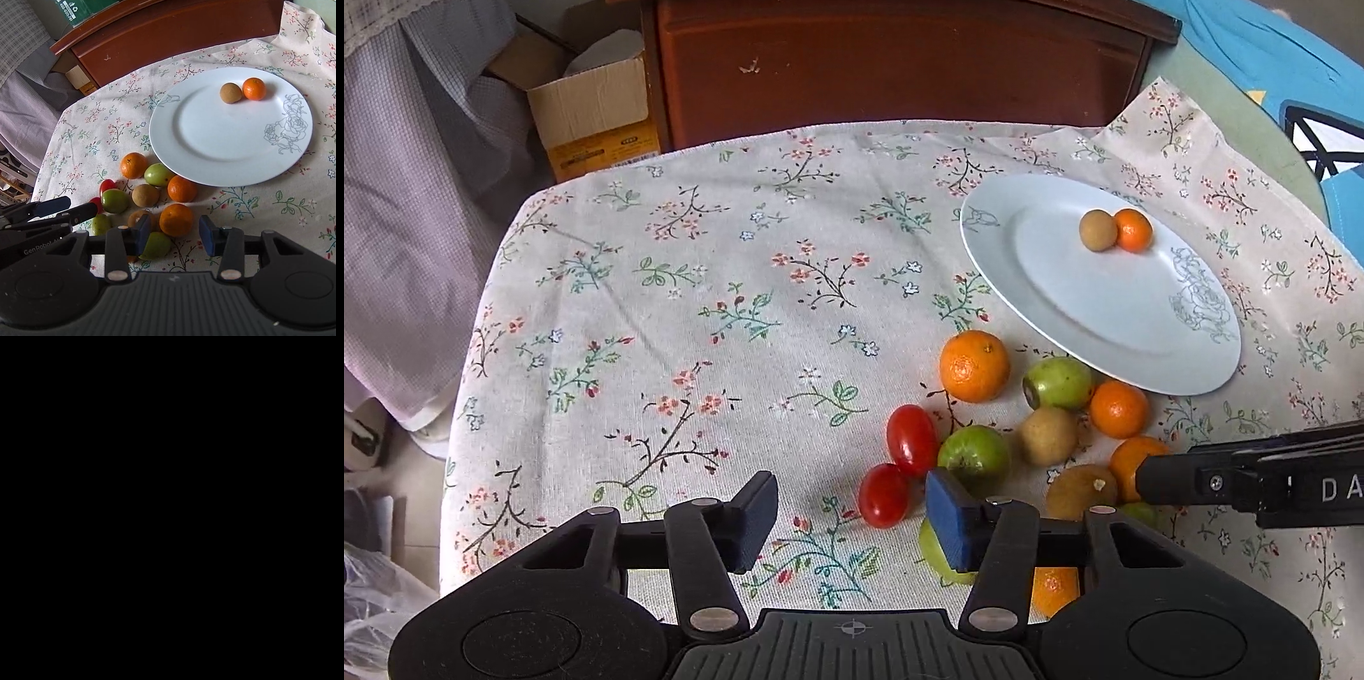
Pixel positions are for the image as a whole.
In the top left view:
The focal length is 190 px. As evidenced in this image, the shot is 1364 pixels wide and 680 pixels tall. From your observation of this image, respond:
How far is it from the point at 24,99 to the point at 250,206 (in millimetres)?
644

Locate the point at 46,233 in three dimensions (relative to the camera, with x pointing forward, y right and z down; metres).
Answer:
(0.126, -0.099, 0.051)

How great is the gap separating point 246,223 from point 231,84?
0.171m

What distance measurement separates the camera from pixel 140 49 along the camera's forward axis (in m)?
0.328

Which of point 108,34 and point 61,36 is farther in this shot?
point 61,36

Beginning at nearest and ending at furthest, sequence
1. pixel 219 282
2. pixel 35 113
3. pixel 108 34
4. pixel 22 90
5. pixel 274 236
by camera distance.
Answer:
pixel 219 282
pixel 274 236
pixel 108 34
pixel 22 90
pixel 35 113

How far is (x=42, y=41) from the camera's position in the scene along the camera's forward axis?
0.440 metres

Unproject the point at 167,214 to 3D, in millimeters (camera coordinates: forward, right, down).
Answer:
(175, -1, 43)

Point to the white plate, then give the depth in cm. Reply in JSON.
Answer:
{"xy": [202, 145], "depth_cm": 21.7}

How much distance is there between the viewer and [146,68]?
36.1 centimetres

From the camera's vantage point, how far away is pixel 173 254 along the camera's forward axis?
17.4cm

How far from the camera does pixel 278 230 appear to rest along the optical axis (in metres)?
0.147

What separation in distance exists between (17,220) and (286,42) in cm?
50.8

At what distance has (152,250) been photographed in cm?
16.5

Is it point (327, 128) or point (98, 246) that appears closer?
point (98, 246)

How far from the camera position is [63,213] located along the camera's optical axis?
0.172 m

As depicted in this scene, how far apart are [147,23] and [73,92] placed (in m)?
0.384

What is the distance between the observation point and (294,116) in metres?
0.183
